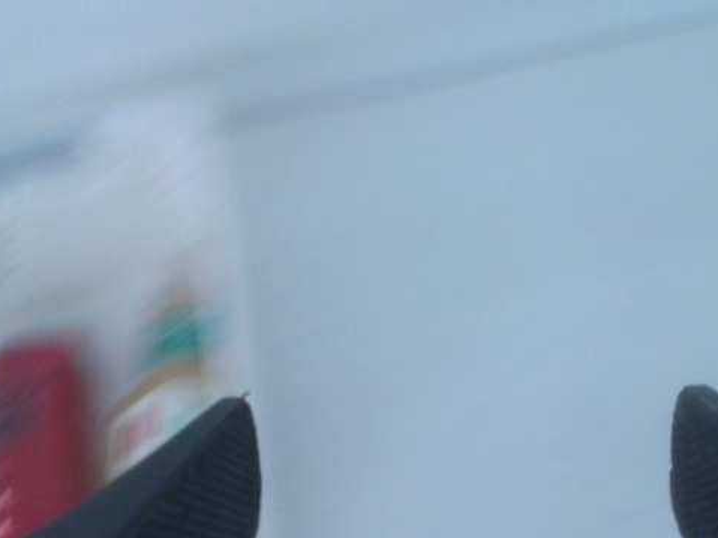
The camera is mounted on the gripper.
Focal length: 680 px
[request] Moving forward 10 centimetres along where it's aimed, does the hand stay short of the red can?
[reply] yes
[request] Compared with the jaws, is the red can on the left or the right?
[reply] left
